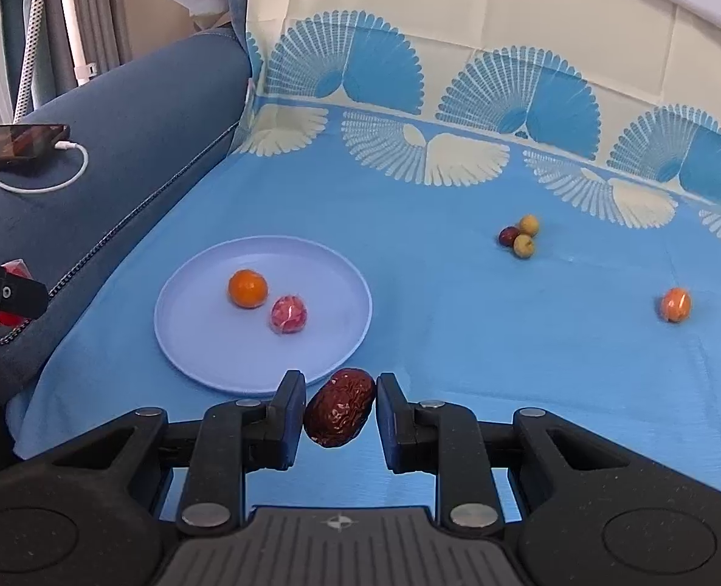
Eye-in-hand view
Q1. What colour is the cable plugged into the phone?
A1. White

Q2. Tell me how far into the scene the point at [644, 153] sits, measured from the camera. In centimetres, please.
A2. around 64.6 cm

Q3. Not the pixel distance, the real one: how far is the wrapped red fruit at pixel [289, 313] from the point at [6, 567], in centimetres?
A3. around 36.5 cm

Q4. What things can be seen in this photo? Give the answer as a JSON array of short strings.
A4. ["black gripper", "wrinkled dark red date-like item", "pale bluish-purple plate", "orange round item", "pinkish-red round item", "cluster of three small round items", "orange-red round item", "patterned blue cloth", "dark blue padded armrest", "phone", "white cable"]

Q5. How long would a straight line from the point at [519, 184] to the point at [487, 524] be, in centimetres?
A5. around 65.1 cm

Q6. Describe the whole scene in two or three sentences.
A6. A black gripper holds a wrinkled, dark red, date-like item above a surface covered with a blue cloth that has a cream and blue fan-like pattern along the back. A pale bluish-purple plate holds one orange and one pinkish-red round item, while a cluster of three small round items and a single orange-red item lie on the cloth to the right. On the left is a dark blue padded armrest with a phone and a white cable on it.

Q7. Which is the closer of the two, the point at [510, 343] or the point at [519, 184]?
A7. the point at [510, 343]

